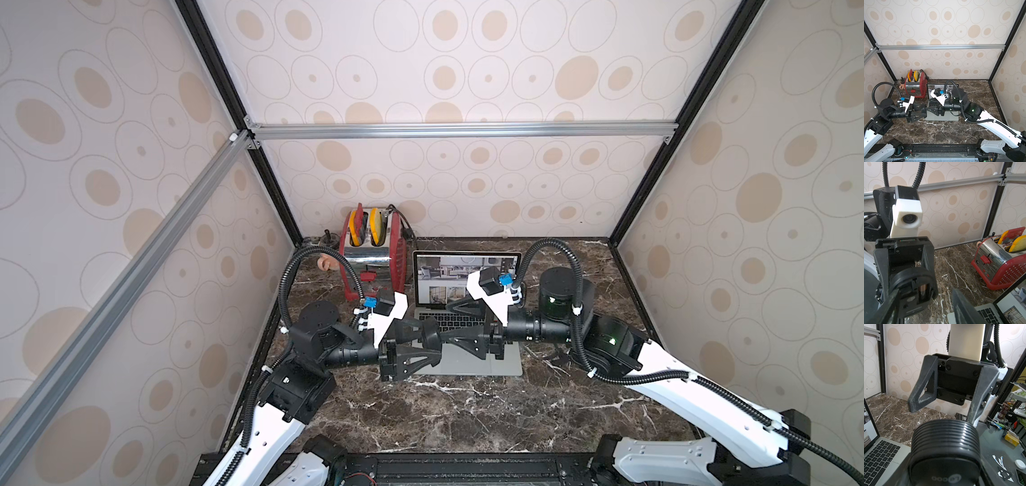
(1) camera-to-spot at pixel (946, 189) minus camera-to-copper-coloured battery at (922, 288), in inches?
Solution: 18.5
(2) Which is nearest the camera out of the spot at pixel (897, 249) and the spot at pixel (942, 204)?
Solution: spot at pixel (897, 249)
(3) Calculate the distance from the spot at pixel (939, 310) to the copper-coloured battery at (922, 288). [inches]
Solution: 15.2
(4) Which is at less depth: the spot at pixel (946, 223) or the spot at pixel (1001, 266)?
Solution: spot at pixel (1001, 266)
